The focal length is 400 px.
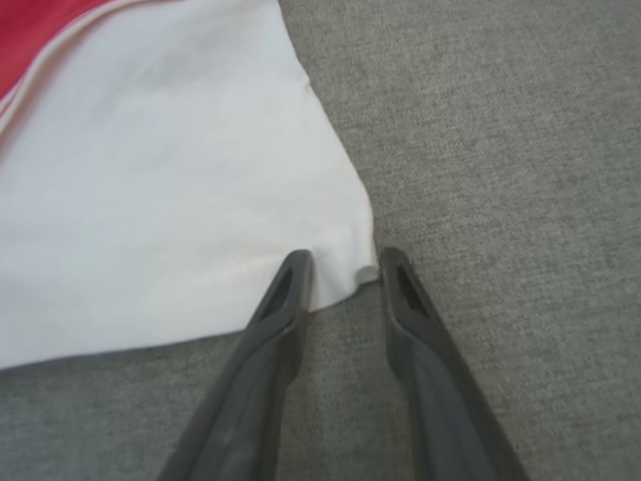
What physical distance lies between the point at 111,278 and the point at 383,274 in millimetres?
66

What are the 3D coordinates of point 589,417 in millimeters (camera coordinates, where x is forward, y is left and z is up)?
(75, -53, -35)

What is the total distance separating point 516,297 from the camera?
84 millimetres

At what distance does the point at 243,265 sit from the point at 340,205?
2.7 cm

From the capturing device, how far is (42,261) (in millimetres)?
106

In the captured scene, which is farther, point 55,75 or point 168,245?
point 55,75

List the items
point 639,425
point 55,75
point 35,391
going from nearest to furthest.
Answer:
1. point 639,425
2. point 35,391
3. point 55,75

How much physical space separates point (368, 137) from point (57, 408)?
0.319ft

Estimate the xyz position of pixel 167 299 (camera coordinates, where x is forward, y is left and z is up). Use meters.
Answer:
(0.099, 0.036, -0.014)

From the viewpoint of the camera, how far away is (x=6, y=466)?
9.3 centimetres

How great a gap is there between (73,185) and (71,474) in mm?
69

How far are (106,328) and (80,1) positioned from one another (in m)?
0.108

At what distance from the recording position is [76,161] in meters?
0.114

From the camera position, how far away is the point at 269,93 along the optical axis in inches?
4.44

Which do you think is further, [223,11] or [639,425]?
[223,11]

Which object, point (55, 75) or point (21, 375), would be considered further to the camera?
point (55, 75)

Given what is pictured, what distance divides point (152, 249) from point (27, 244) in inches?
1.34

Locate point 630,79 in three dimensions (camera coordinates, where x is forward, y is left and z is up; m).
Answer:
(0.098, -0.084, 0.044)

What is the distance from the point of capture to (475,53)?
0.110 m

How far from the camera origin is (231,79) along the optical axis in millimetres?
116

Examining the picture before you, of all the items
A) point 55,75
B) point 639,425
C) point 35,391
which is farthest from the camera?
point 55,75

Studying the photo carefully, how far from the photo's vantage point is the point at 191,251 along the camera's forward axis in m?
0.101

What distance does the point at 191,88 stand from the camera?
11.6 centimetres
